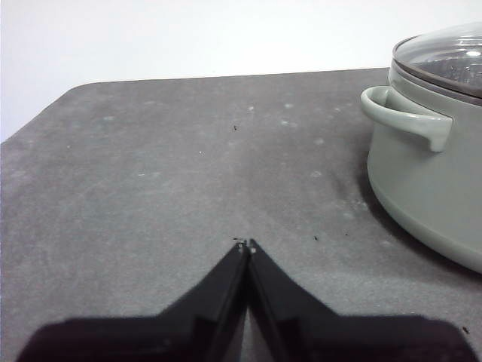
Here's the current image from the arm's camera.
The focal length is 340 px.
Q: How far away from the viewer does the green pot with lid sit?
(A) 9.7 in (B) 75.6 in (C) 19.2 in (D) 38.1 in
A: A
